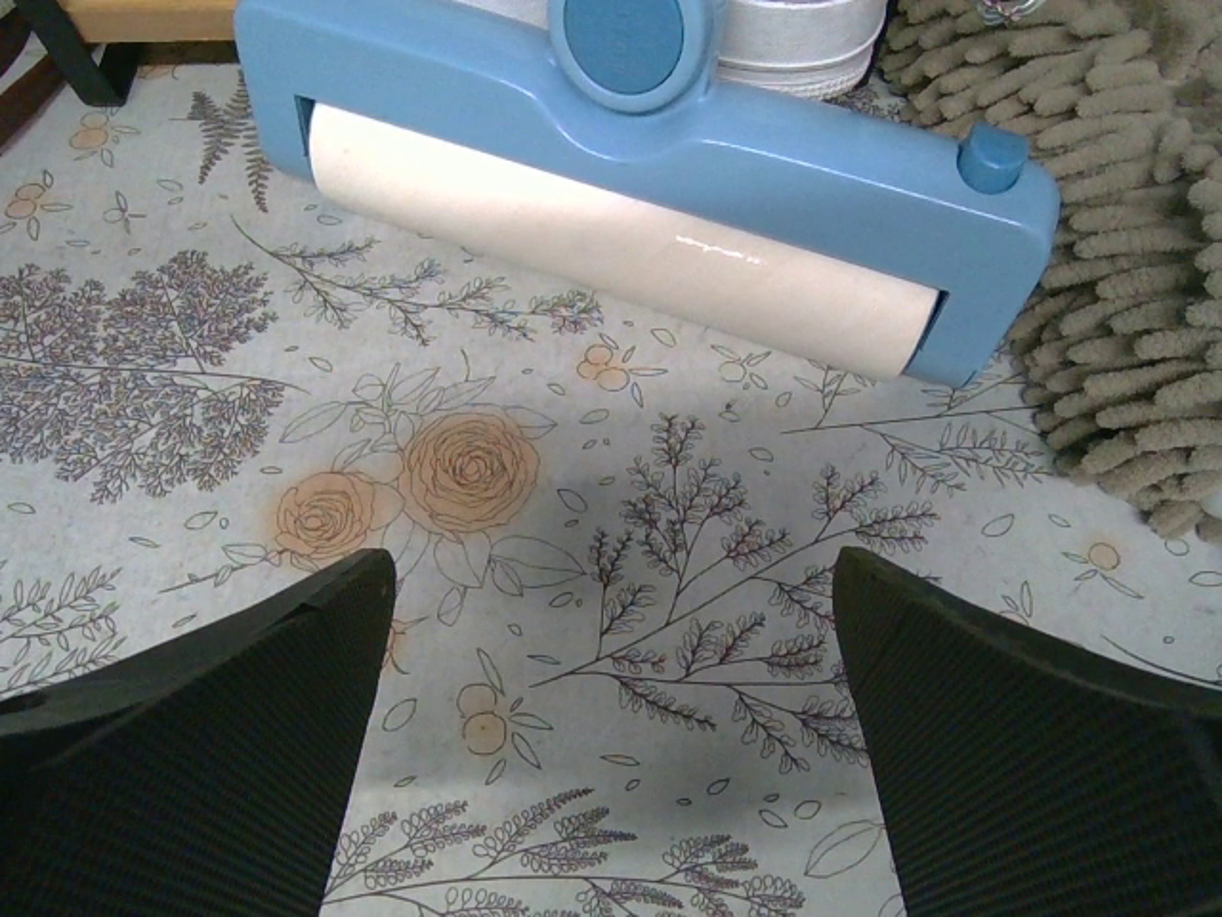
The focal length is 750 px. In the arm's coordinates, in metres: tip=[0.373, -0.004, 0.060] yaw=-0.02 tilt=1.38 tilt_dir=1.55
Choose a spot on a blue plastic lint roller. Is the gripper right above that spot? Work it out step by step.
Blue plastic lint roller: pixel (650, 182)
Going straight down, the gripper lands at: (608, 631)
Offset right in the picture: about 0.010 m
Offset up in the picture: about 0.102 m
Picture right, in the arm's axes = (cos(yaw), sin(yaw)) = (cos(-0.02), sin(-0.02)) = (1.000, -0.020)
Picture up, in the arm's axes = (-sin(yaw), cos(yaw)) = (0.020, 1.000)
Move = offset right * picture right + offset up * picture up = 0.010 * (1.000, -0.020) + 0.102 * (0.020, 1.000) = (0.012, 0.102) m
Goal = tip + move = (0.373, -0.004) + (0.012, 0.102) = (0.385, 0.098) m
Distance to move = sqrt(0.012^2 + 0.102^2) = 0.103 m
Lined up (within 0.02 m)? 0.103 >= 0.02, so no
